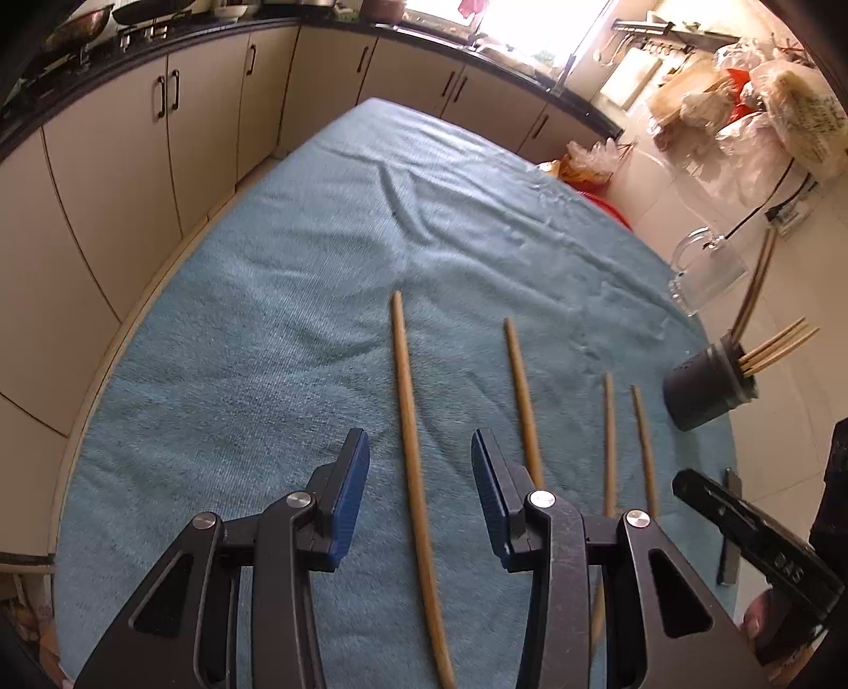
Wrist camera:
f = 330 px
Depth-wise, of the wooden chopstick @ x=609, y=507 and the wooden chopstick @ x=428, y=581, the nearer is the wooden chopstick @ x=428, y=581.
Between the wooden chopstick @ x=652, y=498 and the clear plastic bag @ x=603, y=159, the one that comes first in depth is the wooden chopstick.
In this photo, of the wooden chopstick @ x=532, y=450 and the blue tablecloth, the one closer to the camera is the blue tablecloth.
